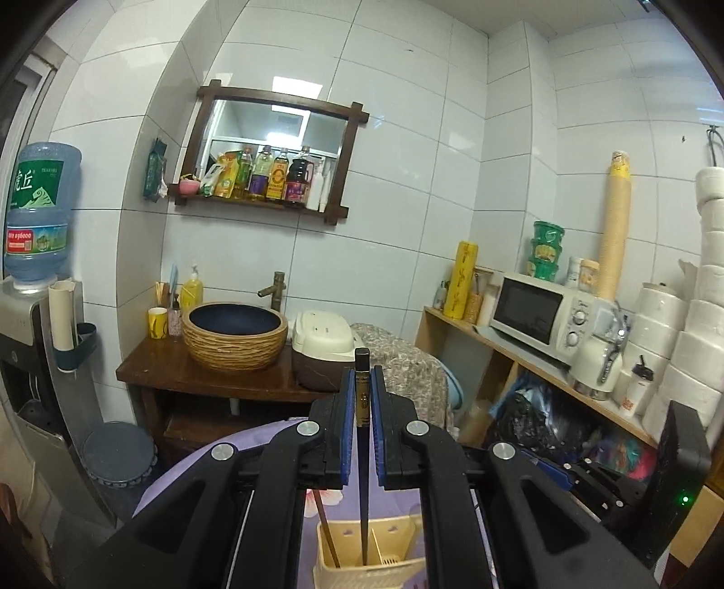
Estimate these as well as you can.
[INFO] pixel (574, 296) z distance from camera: 28.6 in
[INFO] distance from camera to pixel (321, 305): 49.3 in
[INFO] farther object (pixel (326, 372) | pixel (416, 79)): pixel (416, 79)
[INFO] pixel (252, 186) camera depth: 37.1 in
